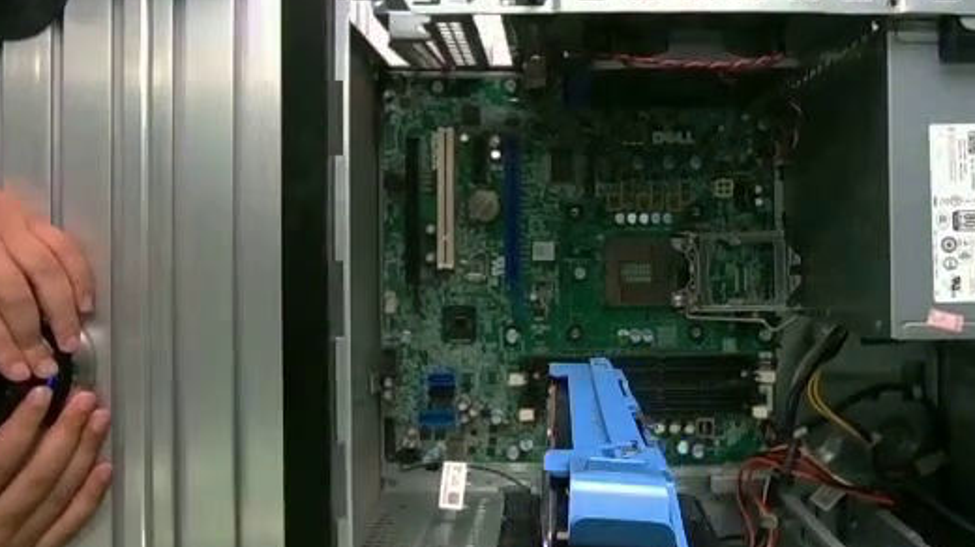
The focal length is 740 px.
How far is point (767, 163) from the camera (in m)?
0.462
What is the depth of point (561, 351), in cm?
46.0
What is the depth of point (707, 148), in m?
0.462
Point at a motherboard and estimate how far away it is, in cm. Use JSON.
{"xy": [557, 229], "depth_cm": 46.2}
